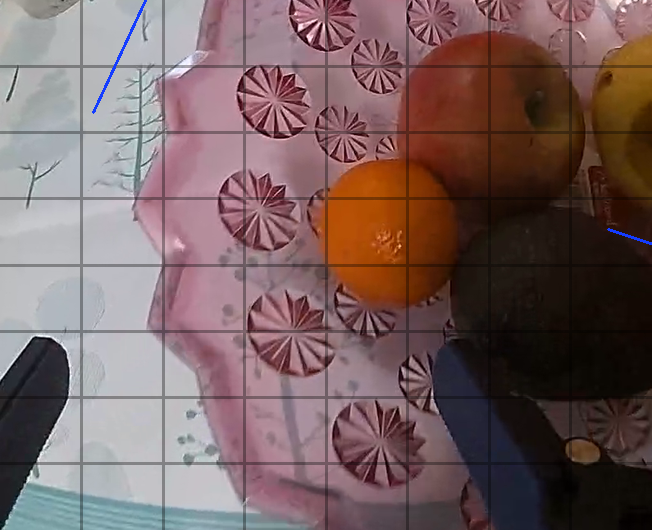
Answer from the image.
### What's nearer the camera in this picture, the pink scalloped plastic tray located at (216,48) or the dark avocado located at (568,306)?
the dark avocado

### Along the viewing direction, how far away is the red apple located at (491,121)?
14.1 centimeters

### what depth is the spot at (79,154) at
24.9 centimeters

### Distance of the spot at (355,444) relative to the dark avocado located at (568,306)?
6.7 centimeters

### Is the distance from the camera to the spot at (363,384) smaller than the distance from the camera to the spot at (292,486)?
no

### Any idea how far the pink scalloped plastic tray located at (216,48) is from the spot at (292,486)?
14.3 centimeters

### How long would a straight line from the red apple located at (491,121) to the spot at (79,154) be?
21.5 centimeters

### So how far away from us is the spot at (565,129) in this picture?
14.5 centimeters

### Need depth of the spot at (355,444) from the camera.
13.3 centimeters

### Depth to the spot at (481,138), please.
14.2 centimeters

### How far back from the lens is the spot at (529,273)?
12.5 centimeters

